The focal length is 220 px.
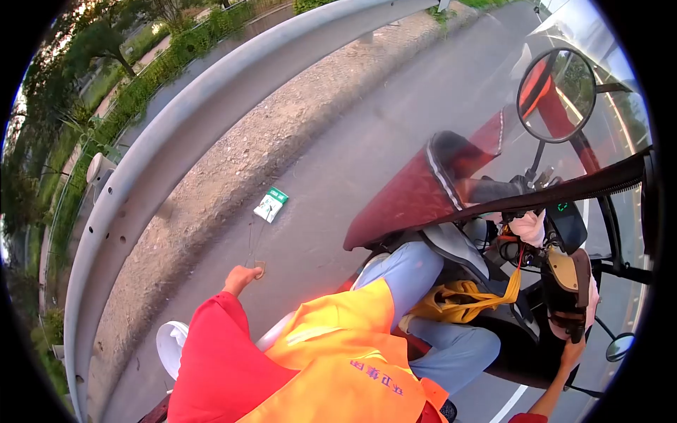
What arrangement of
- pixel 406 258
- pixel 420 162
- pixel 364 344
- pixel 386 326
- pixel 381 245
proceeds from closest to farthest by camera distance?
pixel 420 162 < pixel 364 344 < pixel 386 326 < pixel 406 258 < pixel 381 245

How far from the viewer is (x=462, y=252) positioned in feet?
1.265

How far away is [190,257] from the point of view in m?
1.127

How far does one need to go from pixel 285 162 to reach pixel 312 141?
0.232 meters

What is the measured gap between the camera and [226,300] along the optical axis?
407 millimetres

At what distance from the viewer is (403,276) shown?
452 mm

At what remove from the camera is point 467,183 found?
252mm

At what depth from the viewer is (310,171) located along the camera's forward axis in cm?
130.1

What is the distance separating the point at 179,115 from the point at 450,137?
764 millimetres

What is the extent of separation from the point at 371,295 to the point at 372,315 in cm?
4.8

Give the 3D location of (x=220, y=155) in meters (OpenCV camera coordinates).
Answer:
(-0.687, -0.327, 1.230)

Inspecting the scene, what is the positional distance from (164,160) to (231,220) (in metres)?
0.690

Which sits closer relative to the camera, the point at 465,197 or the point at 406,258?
the point at 465,197

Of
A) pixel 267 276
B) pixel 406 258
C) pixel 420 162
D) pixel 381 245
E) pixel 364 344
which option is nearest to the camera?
pixel 420 162

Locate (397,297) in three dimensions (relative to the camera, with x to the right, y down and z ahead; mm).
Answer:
(155, 205, 441)

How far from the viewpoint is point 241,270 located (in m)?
0.559

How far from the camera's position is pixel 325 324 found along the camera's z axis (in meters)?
0.426

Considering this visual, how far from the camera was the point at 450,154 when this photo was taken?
263mm

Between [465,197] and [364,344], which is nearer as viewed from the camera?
[465,197]

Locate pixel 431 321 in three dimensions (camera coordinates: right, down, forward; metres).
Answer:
(0.381, 0.426, 0.652)

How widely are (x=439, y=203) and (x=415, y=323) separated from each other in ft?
2.186

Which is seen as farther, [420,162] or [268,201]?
[268,201]

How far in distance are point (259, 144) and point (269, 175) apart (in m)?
0.209
